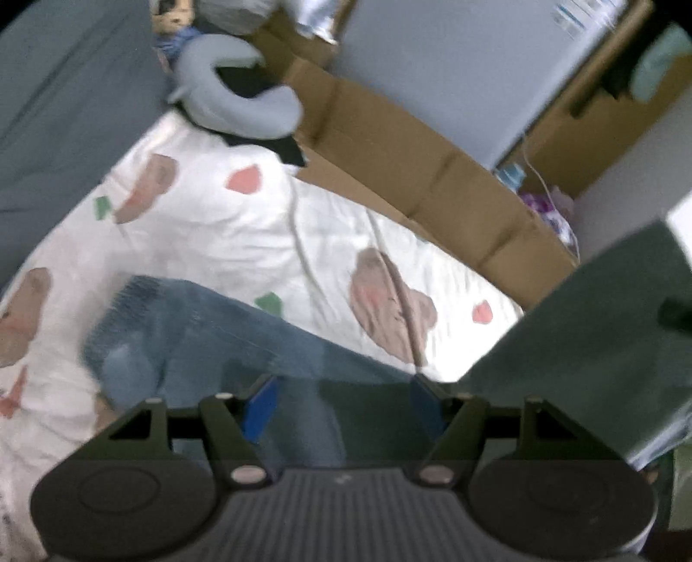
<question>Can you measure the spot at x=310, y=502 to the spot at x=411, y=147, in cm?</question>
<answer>about 65.9cm</answer>
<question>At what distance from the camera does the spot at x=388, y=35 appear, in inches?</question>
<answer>about 17.7in</answer>
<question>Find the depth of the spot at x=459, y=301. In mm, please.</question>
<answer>about 624mm</answer>
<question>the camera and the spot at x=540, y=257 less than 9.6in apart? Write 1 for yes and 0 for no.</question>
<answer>0</answer>
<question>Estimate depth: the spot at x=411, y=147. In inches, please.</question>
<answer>about 23.2in</answer>
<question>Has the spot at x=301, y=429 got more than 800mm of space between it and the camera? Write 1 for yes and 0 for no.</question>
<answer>0</answer>
